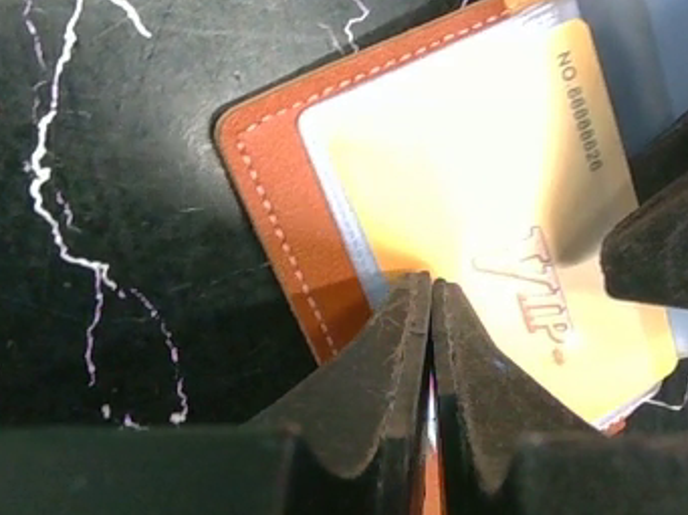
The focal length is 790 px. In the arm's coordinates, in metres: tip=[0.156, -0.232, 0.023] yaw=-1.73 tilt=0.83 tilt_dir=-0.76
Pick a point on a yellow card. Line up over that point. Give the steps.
Yellow card: pixel (479, 160)
Spot straight below the gripper: (404, 285)
Offset right in the image ≈ 0.011 m
Offset up in the image ≈ 0.026 m
Image right, in the arm's axes = (cos(yaw), sin(yaw)) = (cos(-1.73), sin(-1.73)) = (-0.159, -0.987)
Image up, in the arm's axes = (-sin(yaw), cos(yaw)) = (0.987, -0.159)
Move = offset right × image right + offset up × image up = 0.011 × (-0.159, -0.987) + 0.026 × (0.987, -0.159) = (0.024, -0.015) m
Goal = tip + move = (0.156, -0.232) + (0.024, -0.015) = (0.180, -0.247) m
Length of the move = √(0.024² + (-0.015)²) = 0.028 m
Lined up before the move (within 0.02 m)? 0.028 ≥ 0.02, so no
